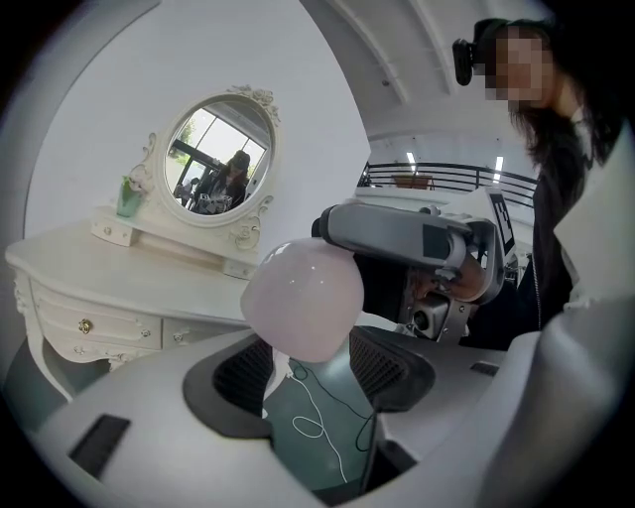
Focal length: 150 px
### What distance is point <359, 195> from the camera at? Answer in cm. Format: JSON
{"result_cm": 346.7}

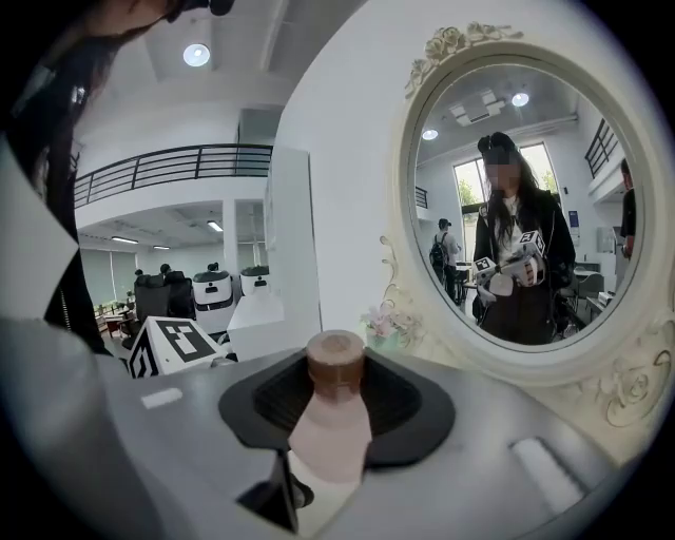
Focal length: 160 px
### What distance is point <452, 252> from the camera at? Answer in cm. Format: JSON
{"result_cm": 28.2}

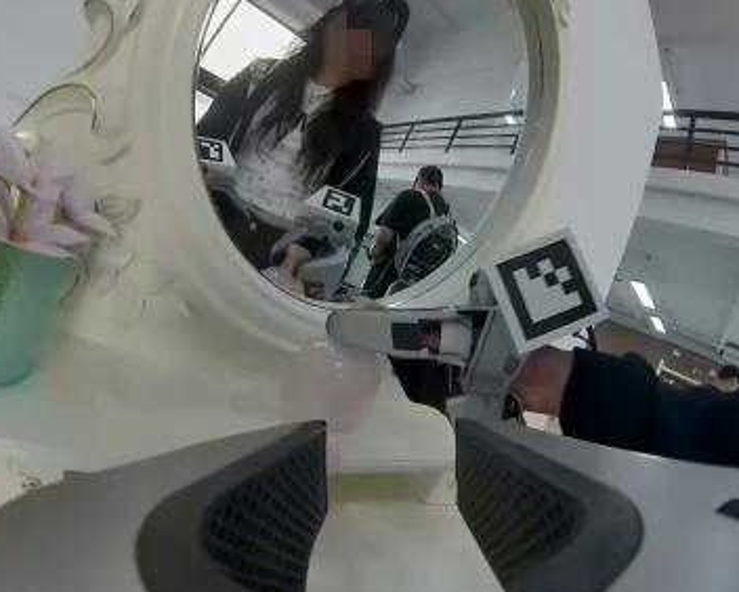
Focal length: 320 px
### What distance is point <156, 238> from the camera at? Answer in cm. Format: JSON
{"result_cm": 23.1}

